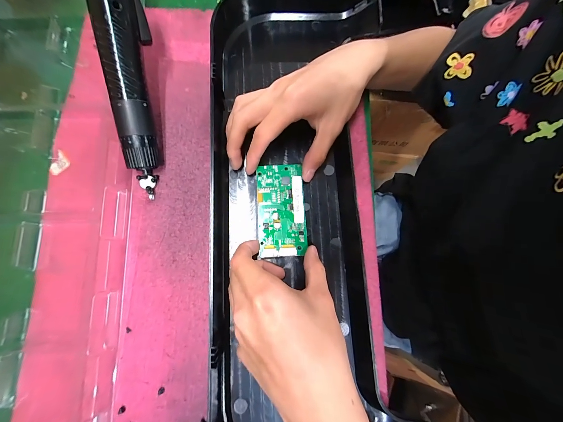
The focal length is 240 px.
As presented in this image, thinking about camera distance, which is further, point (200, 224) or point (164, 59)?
point (164, 59)

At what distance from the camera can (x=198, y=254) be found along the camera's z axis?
0.793 feet

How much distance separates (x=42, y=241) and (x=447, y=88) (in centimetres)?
47.5

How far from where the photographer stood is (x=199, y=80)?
0.277m

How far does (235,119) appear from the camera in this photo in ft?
0.736

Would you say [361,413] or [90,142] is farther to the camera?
[90,142]

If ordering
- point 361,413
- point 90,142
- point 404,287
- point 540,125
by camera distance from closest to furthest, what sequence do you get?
point 361,413, point 540,125, point 90,142, point 404,287

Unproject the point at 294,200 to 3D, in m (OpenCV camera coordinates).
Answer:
(0.014, -0.011, 0.244)

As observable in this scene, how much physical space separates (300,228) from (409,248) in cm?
25.2

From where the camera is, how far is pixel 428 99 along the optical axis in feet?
0.996

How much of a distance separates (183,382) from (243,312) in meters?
0.115

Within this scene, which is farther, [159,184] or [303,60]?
[303,60]

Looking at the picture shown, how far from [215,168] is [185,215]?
5.9 cm

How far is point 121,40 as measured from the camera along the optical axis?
0.688 feet

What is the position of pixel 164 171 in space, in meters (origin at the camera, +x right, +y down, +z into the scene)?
(-0.126, -0.043, 0.258)

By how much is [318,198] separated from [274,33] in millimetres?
210

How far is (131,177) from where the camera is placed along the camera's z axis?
25.5 centimetres

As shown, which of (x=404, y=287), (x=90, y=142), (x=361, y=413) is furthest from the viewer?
(x=404, y=287)

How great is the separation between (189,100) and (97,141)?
10.9cm

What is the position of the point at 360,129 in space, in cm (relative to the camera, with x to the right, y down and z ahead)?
(9.1, -9.3, 27.3)

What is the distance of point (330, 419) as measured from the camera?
141mm

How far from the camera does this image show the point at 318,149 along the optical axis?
23.8cm

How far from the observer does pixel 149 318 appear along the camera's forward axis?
0.226 meters
